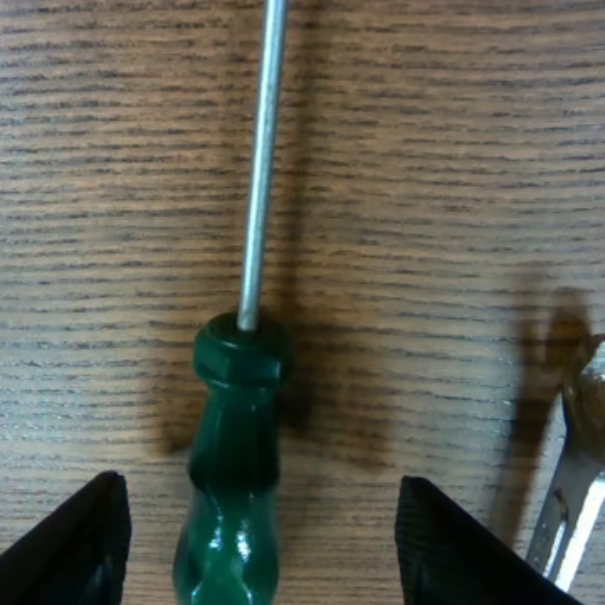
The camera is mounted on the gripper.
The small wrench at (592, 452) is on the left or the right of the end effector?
Looks like right.
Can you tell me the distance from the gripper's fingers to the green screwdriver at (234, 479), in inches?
0.4 inches from the fingertips.
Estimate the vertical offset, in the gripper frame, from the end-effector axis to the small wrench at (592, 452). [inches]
A correction of 0.6 inches up.
